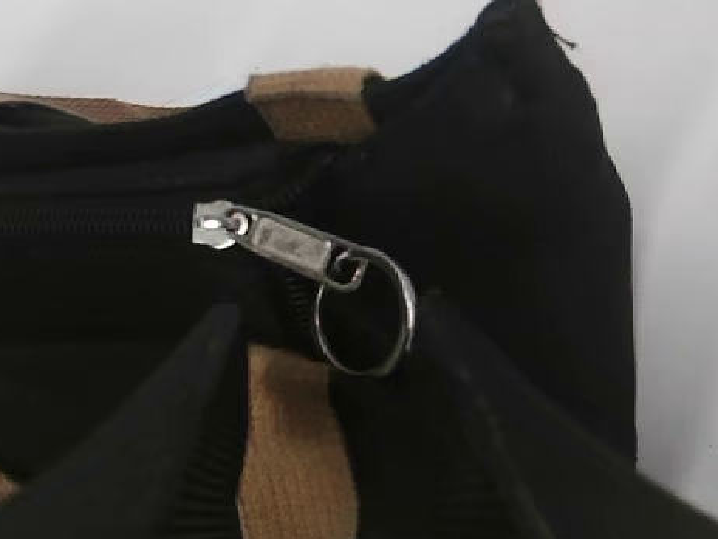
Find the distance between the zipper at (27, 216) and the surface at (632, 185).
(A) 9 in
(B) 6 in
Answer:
A
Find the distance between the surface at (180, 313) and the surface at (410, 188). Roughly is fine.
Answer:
2 in.
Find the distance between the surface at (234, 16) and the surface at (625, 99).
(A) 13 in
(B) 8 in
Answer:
B
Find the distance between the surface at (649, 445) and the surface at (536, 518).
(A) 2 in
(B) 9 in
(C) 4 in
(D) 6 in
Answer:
B
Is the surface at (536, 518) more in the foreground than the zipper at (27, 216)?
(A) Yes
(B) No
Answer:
A
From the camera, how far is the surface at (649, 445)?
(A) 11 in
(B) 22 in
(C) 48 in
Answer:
A
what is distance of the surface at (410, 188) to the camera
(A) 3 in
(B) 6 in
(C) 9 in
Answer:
B
